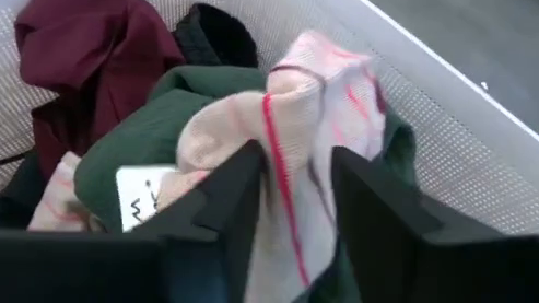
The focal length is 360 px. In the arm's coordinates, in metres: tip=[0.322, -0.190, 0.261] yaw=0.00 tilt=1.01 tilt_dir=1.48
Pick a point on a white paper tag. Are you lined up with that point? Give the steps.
White paper tag: pixel (135, 189)
Where the gripper would land if lowered straight down: (294, 167)
Offset right in the image ~ -0.056 m
Offset up in the image ~ 0.011 m, after correcting for the viewing angle (in raw pixels, the point is below the landing spot)
Image right, in the arm's axes = (cos(yaw), sin(yaw)) = (cos(0.00), sin(0.00)) = (1.000, 0.000)
Image up, in the arm's axes = (-sin(yaw), cos(yaw)) = (0.000, 1.000)
Move = offset right * image right + offset up * image up = -0.056 * (1.000, 0.000) + 0.011 * (0.000, 1.000) = (-0.056, 0.011) m
Target = tip + move = (0.322, -0.190) + (-0.056, 0.011) = (0.266, -0.179) m
Length of the move = sqrt((-0.056)**2 + 0.011**2) = 0.057 m
Lined up (within 0.02 m)? 0.057 >= 0.02, so no
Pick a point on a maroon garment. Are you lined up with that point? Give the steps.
Maroon garment: pixel (95, 42)
Where the gripper would land if lowered straight down: (294, 167)
Offset right in the image ~ -0.107 m
Offset up in the image ~ 0.119 m
Image right, in the arm's axes = (cos(yaw), sin(yaw)) = (cos(0.00), sin(0.00)) = (1.000, 0.000)
Image up, in the arm's axes = (-sin(yaw), cos(yaw)) = (0.000, 1.000)
Move = offset right * image right + offset up * image up = -0.107 * (1.000, 0.000) + 0.119 * (0.000, 1.000) = (-0.107, 0.119) m
Target = tip + move = (0.322, -0.190) + (-0.107, 0.119) = (0.215, -0.071) m
Length of the move = sqrt((-0.107)**2 + 0.119**2) = 0.160 m
Lined up (within 0.02 m)? 0.160 >= 0.02, so no
